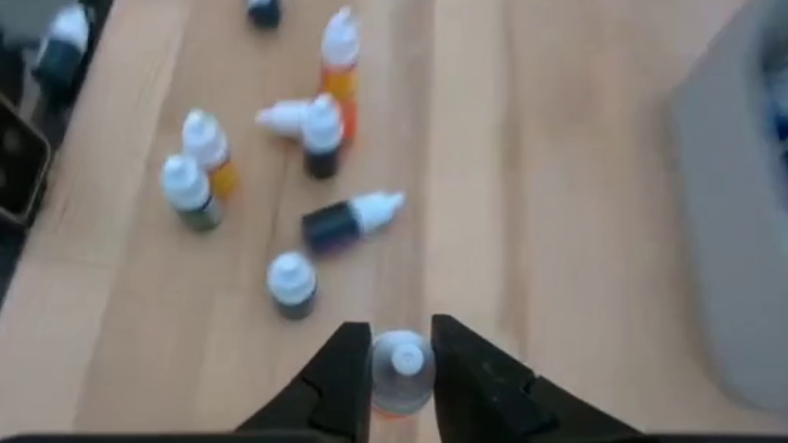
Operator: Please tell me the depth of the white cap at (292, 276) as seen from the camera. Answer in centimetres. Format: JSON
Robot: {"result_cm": 17.8}
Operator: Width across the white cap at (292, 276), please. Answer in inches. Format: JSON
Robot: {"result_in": 0.7}
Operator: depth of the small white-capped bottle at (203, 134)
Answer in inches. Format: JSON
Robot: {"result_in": 7.8}
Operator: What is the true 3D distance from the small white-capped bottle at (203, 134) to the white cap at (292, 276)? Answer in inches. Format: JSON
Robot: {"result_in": 2.8}
